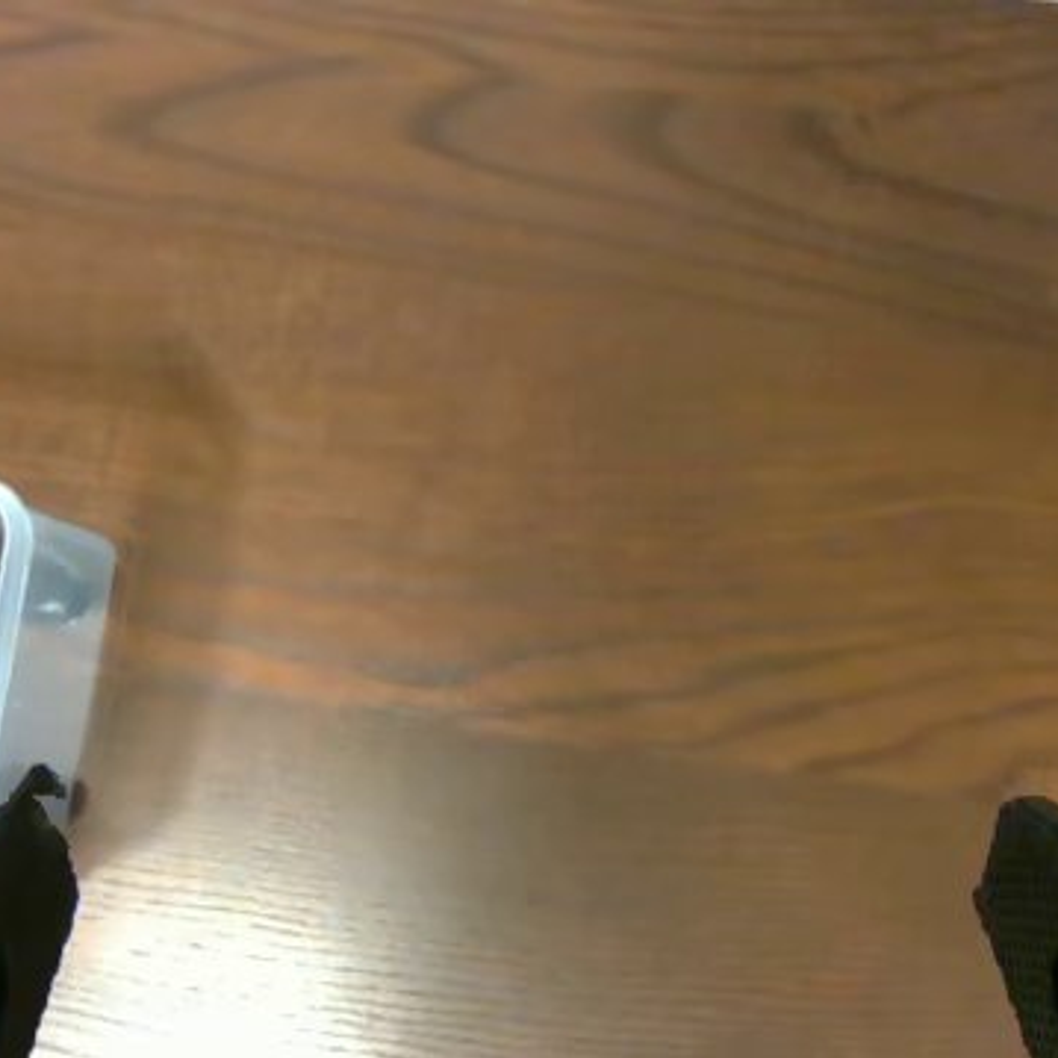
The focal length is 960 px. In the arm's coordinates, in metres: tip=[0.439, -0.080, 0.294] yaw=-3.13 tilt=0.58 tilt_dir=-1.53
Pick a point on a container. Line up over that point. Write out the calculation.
Container: pixel (54, 605)
Spot straight below the gripper: (539, 720)
Gap right in the image ≈ -0.200 m
Gap up in the image ≈ 0.045 m
Image right, in the arm's axes = (cos(yaw), sin(yaw)) = (cos(-3.13), sin(-3.13)) = (-1.000, -0.012)
Image up, in the arm's axes = (-sin(yaw), cos(yaw)) = (0.012, -1.000)
Move = gap right * image right + gap up * image up = -0.200 * (-1.000, -0.012) + 0.045 * (0.012, -1.000) = (0.201, -0.043) m
Target = tip + move = (0.439, -0.080) + (0.201, -0.043) = (0.640, -0.123) m
Distance to move = sqrt(0.201^2 + (-0.043)^2) = 0.206 m
Already lined up (within 0.02 m)? 0.206 >= 0.02, so no
